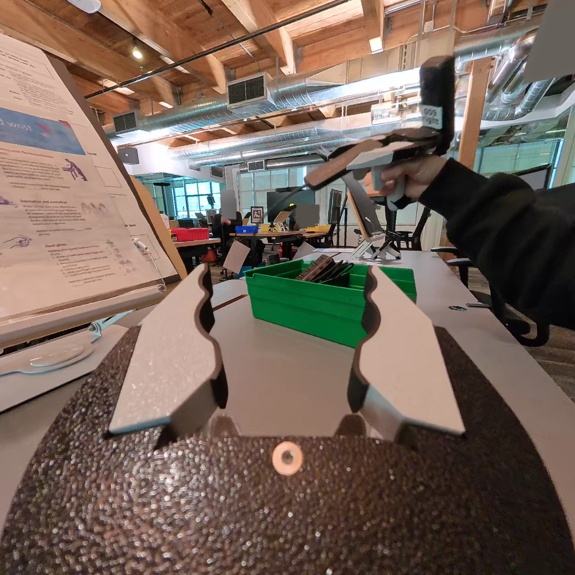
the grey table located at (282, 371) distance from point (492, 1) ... 4294 mm
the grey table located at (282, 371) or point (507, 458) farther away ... The grey table located at (282, 371)
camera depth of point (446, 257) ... 3625 mm
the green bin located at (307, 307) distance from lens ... 431 mm
